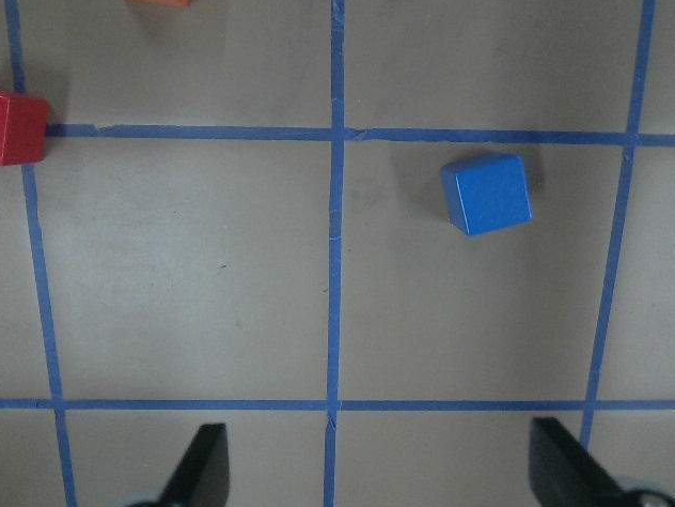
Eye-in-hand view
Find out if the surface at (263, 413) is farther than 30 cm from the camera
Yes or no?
Yes.

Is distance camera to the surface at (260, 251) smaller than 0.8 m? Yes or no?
Yes.

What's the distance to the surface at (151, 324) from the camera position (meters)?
Around 0.429 m.

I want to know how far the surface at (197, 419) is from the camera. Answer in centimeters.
Maybe 45.2 cm.

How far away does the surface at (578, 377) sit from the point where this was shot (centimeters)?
That's 45.0 cm.

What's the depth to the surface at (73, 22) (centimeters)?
I'd estimate 37.0 cm.

